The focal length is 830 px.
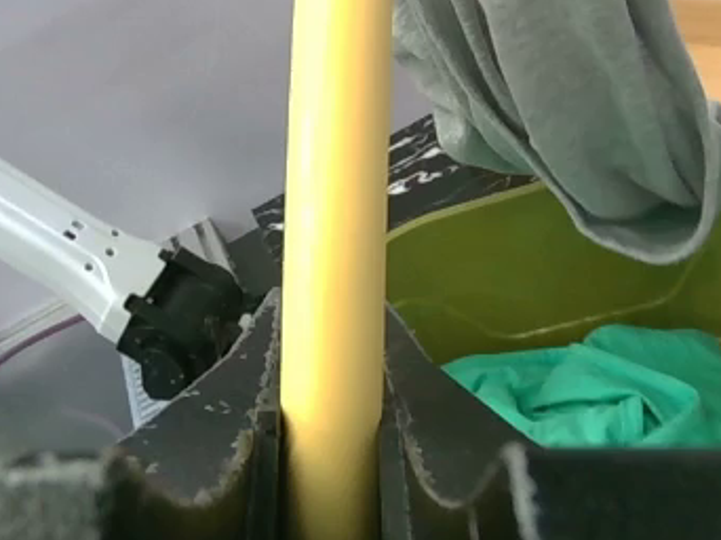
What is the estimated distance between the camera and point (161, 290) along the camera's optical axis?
1.890 feet

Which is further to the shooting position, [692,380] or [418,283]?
[418,283]

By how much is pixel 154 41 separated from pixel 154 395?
37.8cm

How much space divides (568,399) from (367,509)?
1.228ft

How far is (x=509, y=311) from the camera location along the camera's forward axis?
532 millimetres

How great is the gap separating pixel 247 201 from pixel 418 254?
0.461 meters

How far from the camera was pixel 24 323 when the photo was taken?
89.5 cm

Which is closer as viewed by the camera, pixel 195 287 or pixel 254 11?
pixel 195 287

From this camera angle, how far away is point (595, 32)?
24.2 centimetres

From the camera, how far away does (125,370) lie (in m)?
0.776

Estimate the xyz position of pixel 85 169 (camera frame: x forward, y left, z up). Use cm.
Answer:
(84.7, 28.7, 10.5)

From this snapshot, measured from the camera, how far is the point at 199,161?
2.905 feet

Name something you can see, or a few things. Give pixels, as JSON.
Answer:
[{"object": "yellow hanger", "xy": [342, 5]}]

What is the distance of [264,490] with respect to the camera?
0.273ft

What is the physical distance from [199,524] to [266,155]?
0.873 m

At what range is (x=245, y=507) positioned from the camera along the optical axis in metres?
0.070

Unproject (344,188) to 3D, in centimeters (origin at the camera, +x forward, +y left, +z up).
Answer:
(9.0, 0.2, 0.9)

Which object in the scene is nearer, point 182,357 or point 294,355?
point 294,355
